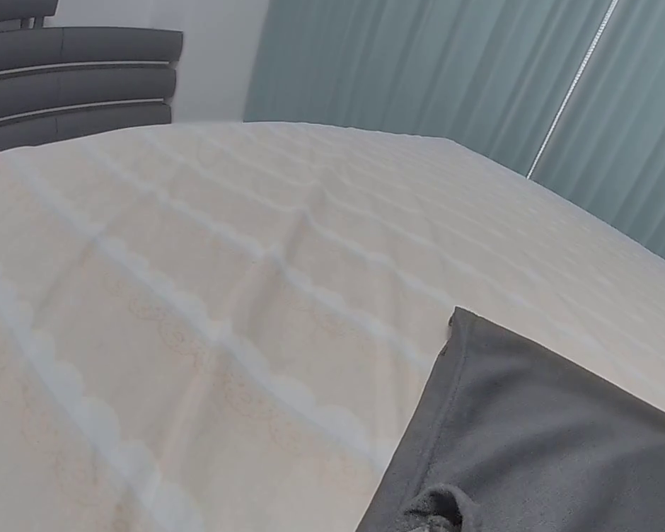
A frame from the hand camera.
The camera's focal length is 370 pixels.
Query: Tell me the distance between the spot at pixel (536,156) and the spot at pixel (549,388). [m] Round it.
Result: 1.53 m
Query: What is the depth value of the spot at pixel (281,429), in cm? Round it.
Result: 15 cm
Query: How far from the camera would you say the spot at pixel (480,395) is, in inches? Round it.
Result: 7 in
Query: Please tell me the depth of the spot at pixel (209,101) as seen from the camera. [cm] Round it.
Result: 220 cm
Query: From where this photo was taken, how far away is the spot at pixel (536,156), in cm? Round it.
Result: 142 cm
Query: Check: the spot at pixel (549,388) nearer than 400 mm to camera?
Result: yes
